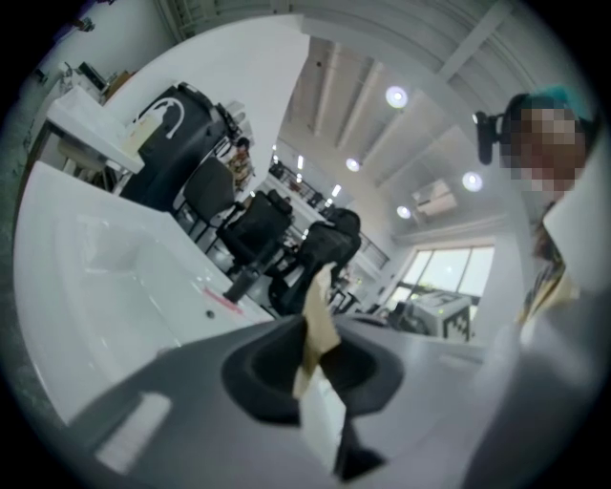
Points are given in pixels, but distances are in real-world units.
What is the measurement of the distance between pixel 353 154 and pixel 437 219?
4.73 metres

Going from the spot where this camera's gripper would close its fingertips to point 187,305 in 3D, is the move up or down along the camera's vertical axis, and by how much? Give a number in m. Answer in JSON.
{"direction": "down", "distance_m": 0.064}

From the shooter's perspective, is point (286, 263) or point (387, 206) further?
point (387, 206)

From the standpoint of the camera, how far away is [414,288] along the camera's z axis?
4.36 m

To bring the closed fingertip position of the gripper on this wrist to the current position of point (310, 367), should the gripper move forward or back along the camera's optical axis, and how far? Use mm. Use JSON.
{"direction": "back", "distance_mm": 27}

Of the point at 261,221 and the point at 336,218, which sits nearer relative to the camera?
the point at 336,218

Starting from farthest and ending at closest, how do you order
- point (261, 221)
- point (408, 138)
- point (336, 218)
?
point (408, 138)
point (261, 221)
point (336, 218)

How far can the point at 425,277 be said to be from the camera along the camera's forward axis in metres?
4.29

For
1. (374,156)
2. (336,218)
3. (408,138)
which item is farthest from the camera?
(374,156)

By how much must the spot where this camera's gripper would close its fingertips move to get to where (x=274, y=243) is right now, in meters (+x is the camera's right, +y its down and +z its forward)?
(-0.082, -0.057, 0.208)

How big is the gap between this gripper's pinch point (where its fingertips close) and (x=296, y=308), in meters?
0.84

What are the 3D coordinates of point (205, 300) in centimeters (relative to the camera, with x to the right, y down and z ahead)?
(-21.2, 11.7, 25.2)

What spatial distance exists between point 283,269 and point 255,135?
10.069 ft

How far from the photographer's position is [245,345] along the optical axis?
6.1 cm

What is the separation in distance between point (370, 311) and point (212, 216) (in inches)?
218.32

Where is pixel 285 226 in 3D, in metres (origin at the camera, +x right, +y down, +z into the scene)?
(-0.243, -0.200, 1.602)

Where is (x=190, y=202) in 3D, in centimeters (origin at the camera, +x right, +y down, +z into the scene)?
(-90.3, -32.2, 90.8)

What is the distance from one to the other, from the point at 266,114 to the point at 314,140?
14.628 feet

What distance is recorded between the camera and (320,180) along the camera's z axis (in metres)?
6.05

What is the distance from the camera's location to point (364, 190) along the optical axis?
611.2 centimetres

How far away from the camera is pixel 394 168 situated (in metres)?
5.14

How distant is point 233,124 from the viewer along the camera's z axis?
36.19 inches

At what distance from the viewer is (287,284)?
93.0 cm

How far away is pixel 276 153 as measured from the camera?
5995mm

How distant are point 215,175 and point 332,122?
22.669ft

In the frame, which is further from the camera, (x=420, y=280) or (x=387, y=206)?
(x=387, y=206)

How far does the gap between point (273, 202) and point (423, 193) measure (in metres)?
5.34
